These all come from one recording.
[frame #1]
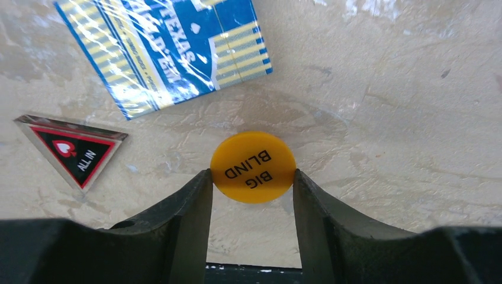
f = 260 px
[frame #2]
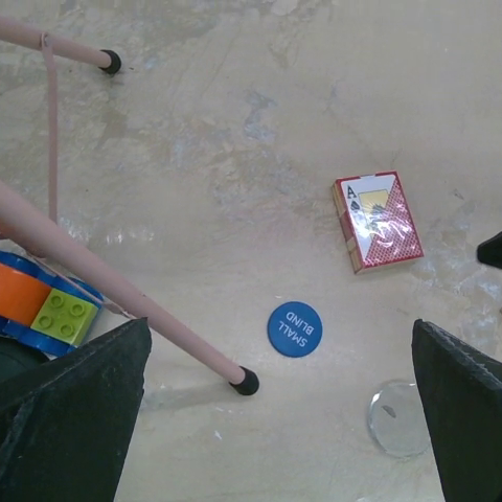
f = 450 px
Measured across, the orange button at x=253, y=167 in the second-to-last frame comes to 4.7 cm.
